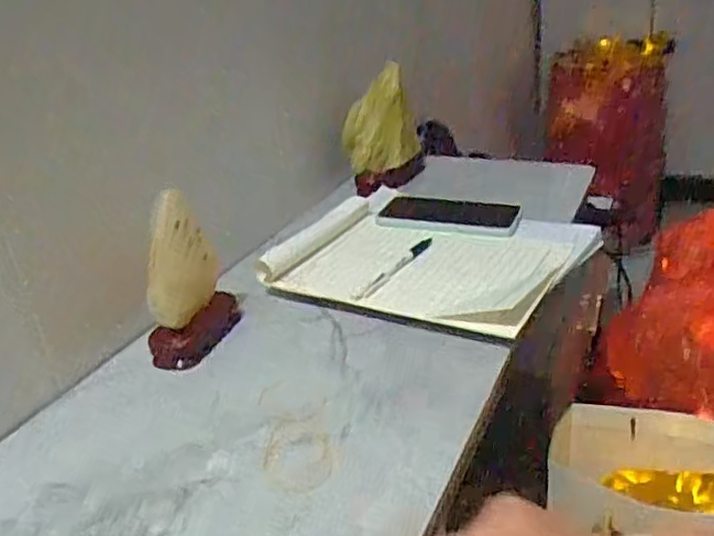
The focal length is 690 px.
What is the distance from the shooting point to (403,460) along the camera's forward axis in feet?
1.53

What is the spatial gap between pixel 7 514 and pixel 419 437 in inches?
10.85

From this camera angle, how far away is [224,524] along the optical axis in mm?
448

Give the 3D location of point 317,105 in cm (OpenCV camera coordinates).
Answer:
(-5.0, -20.8, 89.0)

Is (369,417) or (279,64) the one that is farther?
(279,64)

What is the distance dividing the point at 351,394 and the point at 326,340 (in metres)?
0.09

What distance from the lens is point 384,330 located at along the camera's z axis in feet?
2.02

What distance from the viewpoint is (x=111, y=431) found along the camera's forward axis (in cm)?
55.7

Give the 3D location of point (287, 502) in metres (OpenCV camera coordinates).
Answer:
(-0.044, 0.151, 0.456)

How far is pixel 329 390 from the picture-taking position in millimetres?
551

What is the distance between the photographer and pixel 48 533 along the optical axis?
46.4cm

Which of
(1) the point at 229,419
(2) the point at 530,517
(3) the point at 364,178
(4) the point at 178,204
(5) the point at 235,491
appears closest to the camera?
(2) the point at 530,517

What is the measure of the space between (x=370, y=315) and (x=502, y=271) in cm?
14.6

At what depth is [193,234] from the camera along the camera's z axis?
0.63 m

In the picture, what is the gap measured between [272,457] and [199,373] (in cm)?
14.9

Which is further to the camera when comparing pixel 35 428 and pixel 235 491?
pixel 35 428

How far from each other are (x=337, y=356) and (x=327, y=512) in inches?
6.90

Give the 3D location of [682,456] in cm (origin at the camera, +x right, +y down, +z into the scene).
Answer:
(37.8, 22.0, 77.3)

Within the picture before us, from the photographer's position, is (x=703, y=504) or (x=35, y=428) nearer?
(x=35, y=428)

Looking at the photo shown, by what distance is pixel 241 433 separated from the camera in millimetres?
527

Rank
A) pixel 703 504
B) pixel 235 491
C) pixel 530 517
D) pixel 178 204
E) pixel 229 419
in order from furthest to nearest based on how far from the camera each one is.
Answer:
pixel 703 504, pixel 178 204, pixel 229 419, pixel 235 491, pixel 530 517

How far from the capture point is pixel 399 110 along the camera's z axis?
900mm

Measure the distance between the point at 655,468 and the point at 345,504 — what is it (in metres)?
0.50
